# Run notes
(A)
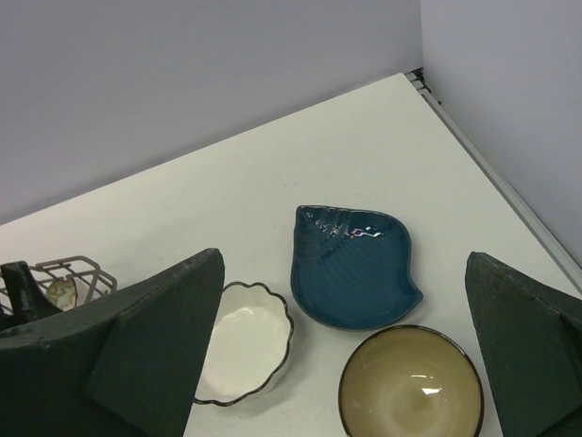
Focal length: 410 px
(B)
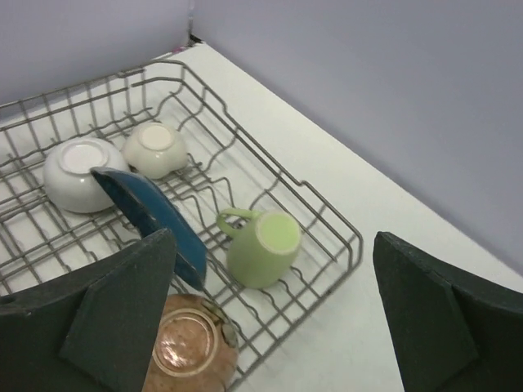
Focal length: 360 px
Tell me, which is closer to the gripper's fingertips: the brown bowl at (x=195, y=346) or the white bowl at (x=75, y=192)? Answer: brown bowl
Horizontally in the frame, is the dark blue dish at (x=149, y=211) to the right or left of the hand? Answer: left
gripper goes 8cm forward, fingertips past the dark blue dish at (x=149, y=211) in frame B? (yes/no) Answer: no
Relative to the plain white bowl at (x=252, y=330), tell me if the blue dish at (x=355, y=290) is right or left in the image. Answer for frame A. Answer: right
